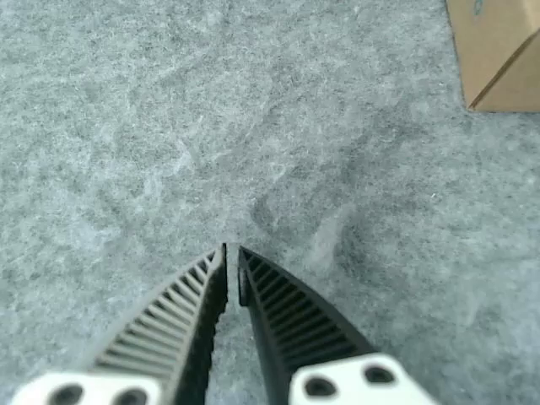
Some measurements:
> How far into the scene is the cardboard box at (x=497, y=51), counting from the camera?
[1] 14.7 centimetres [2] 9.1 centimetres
1
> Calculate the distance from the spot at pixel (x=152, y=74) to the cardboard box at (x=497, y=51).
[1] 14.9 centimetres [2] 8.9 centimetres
1
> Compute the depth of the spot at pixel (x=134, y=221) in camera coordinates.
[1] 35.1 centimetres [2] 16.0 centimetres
2
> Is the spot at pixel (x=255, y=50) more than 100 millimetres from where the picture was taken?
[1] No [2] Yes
2
